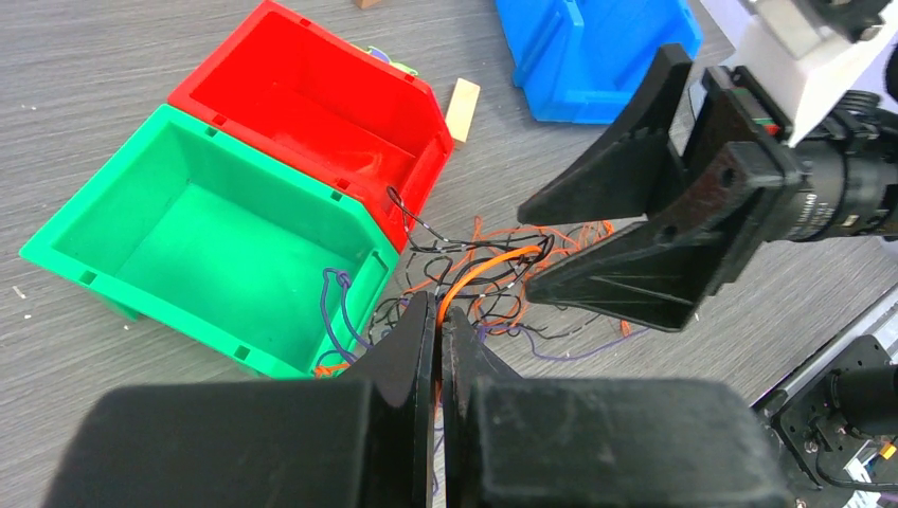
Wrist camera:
### open gripper how much for the green bin @ [200, 233]?
a: 11.9 cm b: 22.6 cm
a

### Can you tell how far the red bin @ [328, 110] is from the camera?
a: 67.6 cm b: 41.3 cm
b

### Is the green bin @ [200, 233] farther from the camera than the blue bin @ [593, 71], or is it the other way around?
a: the blue bin b: the green bin
a

### camera to the wood block @ [460, 115] distance pls
a: 44.2 cm b: 12.1 cm c: 84.7 cm d: 23.1 cm
a

